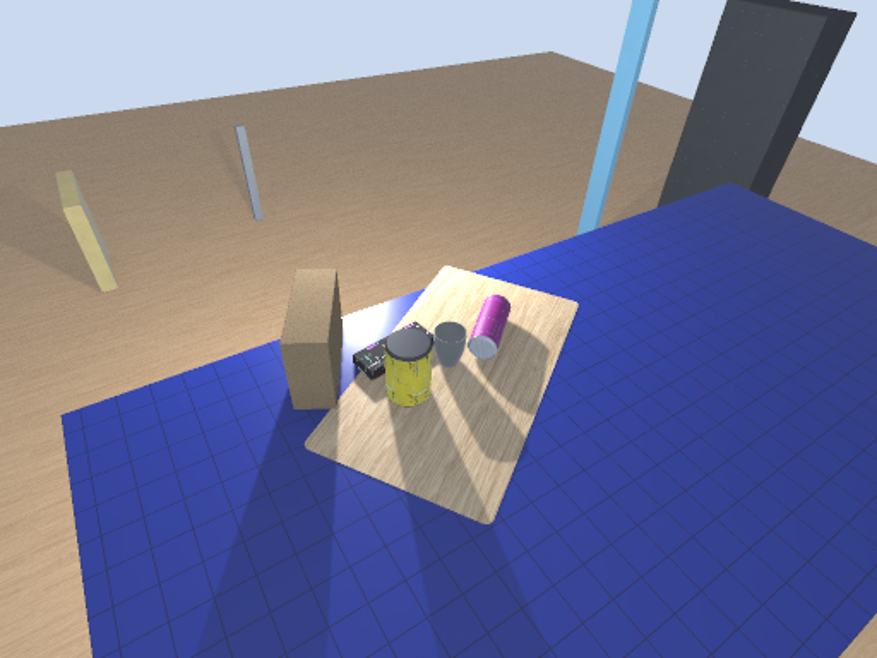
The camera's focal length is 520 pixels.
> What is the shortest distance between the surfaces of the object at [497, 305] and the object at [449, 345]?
about 1.0 centimeters
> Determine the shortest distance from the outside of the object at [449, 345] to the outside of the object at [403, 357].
about 3.7 centimeters
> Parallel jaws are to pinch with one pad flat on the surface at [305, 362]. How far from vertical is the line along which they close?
about 90°
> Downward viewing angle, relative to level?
about 41°
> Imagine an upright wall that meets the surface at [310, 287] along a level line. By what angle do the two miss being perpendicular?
about 0°
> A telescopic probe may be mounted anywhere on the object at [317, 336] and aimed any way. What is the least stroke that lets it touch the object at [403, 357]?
about 7.9 centimeters
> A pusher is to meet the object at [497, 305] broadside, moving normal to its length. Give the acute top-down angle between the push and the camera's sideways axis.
about 15°
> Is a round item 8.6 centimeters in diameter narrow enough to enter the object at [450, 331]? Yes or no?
no
